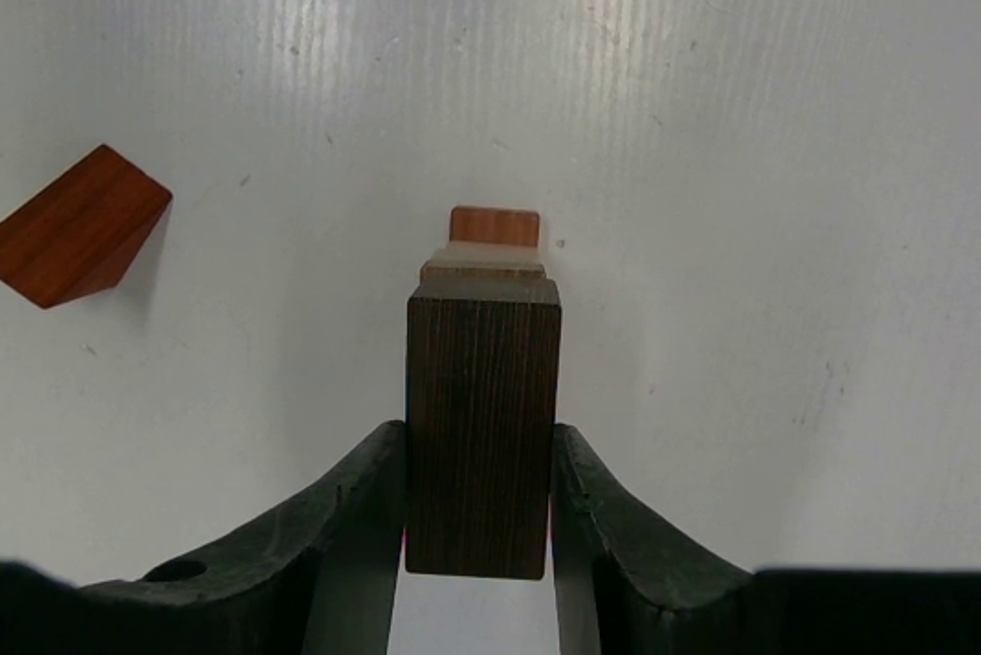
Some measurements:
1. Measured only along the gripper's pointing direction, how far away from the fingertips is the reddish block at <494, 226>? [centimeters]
Approximately 10.6 cm.
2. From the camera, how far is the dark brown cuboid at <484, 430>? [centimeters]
Close to 14.7 cm.
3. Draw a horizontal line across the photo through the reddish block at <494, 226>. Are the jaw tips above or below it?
The jaw tips appear below the reddish block at <494, 226> in the photo.
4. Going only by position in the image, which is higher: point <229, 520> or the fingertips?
The fingertips are higher in the image.
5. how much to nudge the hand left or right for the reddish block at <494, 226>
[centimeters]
That's 0.1 cm right.
